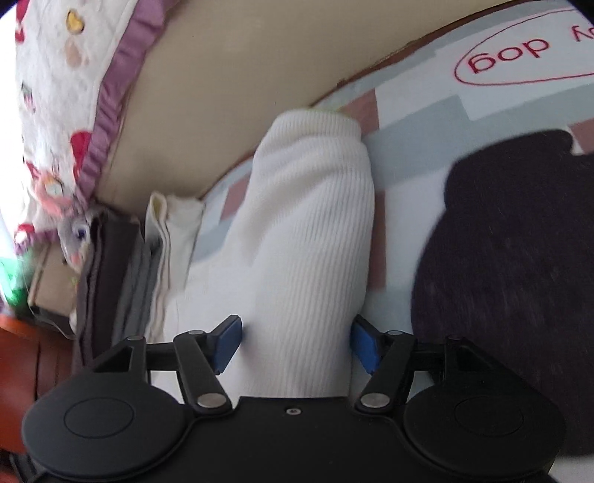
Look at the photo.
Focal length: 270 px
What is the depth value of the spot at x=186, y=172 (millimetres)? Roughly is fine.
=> about 483 millimeters
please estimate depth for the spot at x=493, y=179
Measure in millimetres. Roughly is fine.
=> about 115 millimeters
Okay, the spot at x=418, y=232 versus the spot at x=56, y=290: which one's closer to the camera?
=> the spot at x=418, y=232
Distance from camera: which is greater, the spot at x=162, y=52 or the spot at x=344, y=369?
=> the spot at x=162, y=52
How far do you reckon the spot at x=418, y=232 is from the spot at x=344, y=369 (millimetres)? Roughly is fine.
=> about 85 millimeters
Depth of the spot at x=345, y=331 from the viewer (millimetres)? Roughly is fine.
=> about 129 millimeters
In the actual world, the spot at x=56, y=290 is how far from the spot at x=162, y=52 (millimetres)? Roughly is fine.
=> about 832 millimeters
